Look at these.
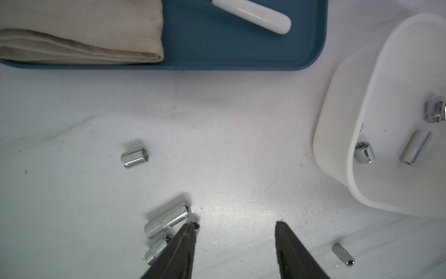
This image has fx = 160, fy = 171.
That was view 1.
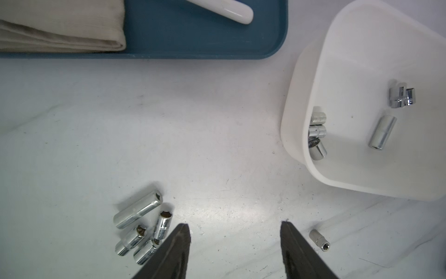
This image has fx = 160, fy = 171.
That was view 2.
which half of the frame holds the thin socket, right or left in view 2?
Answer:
Left.
